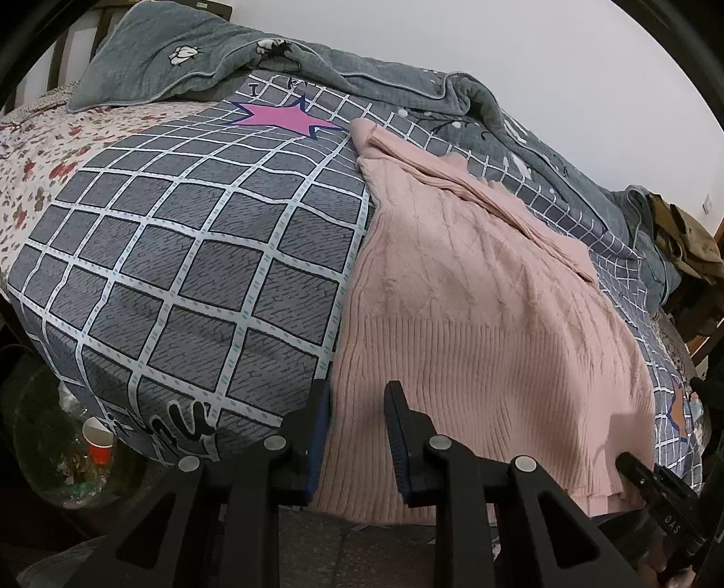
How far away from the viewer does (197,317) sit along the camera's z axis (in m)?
0.117

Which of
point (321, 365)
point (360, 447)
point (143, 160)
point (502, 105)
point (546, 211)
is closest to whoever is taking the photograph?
point (360, 447)

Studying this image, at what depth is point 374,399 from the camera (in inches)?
4.57

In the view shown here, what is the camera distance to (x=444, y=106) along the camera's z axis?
473 millimetres

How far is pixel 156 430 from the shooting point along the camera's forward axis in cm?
9.7

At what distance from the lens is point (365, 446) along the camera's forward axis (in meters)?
0.103

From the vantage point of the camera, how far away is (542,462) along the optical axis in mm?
114

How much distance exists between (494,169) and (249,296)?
21.37 inches

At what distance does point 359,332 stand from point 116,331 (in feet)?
0.402

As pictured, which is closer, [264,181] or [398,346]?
[398,346]

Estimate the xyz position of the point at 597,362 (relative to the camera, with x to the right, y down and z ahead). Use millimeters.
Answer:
(193, 50, 168)

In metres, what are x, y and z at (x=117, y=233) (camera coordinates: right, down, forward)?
(-0.146, -0.040, 0.122)

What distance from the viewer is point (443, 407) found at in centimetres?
12.2

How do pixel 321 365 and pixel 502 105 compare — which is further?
pixel 502 105

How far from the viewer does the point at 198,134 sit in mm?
212

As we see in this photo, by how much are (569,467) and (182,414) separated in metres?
0.207

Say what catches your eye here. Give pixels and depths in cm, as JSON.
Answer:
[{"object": "grey checked cover", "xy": [176, 254], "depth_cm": 12.7}, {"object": "sleeve", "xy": [476, 198], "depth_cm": 28.9}, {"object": "grey quilted blanket", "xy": [315, 74], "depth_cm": 41.4}, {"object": "sweater", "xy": [476, 319], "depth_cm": 15.0}]

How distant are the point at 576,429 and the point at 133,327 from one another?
24.7cm
